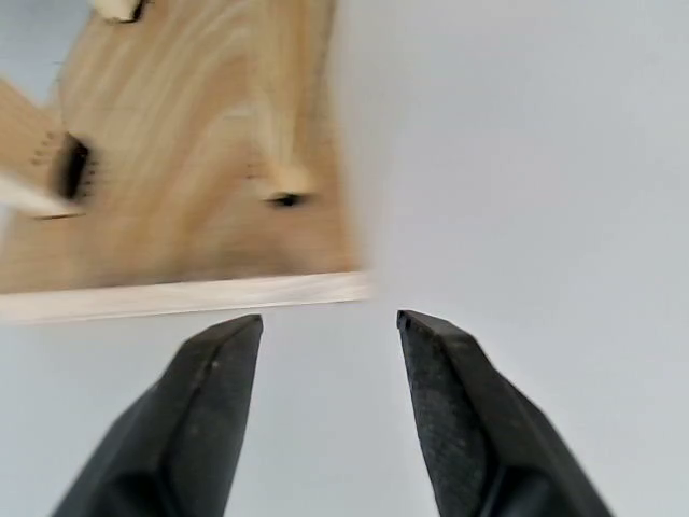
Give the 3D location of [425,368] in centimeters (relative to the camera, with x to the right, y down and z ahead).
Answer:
(2.1, 2.0, 7.9)

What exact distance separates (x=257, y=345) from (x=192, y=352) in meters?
0.026

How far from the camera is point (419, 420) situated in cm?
8.5

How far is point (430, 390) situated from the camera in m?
0.077

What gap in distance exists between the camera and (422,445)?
83 millimetres

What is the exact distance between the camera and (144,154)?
0.164 meters

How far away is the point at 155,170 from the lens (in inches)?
6.31

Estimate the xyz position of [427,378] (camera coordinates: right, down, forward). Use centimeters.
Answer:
(2.1, 2.2, 7.8)

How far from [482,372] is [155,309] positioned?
0.137m

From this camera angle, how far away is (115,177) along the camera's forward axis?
16.0 centimetres

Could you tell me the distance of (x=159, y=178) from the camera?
158mm

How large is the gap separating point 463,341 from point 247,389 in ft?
0.184

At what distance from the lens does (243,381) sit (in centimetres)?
8.4

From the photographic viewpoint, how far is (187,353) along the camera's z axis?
7.1 centimetres

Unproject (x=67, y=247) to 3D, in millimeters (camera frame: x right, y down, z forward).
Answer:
(-124, -18, 149)
